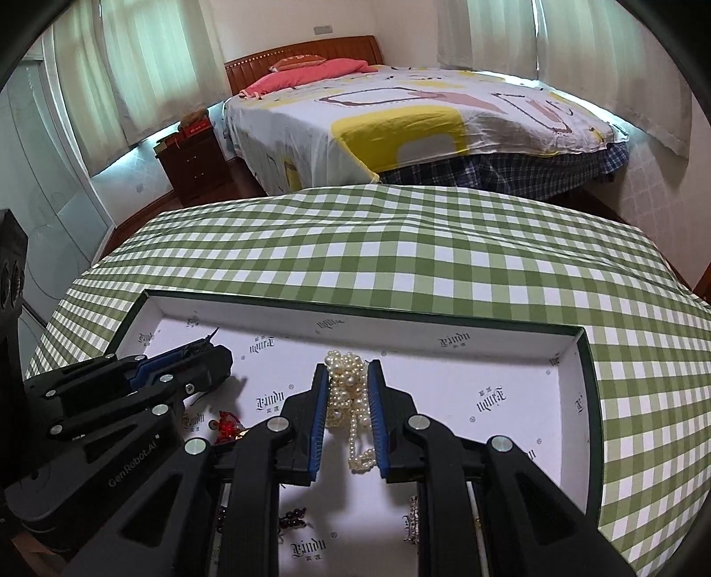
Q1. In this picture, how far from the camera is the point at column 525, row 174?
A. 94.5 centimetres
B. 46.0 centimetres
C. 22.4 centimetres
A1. B. 46.0 centimetres

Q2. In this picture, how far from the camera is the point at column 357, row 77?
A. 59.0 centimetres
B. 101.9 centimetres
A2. B. 101.9 centimetres

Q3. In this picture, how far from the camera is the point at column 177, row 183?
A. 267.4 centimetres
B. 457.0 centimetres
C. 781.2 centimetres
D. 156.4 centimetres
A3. D. 156.4 centimetres

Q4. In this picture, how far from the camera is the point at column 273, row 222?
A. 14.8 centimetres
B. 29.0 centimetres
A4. B. 29.0 centimetres

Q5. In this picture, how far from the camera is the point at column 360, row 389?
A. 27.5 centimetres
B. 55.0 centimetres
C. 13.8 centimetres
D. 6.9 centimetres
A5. C. 13.8 centimetres

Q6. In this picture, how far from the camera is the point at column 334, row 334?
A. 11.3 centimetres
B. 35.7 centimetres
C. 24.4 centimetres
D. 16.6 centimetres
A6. D. 16.6 centimetres

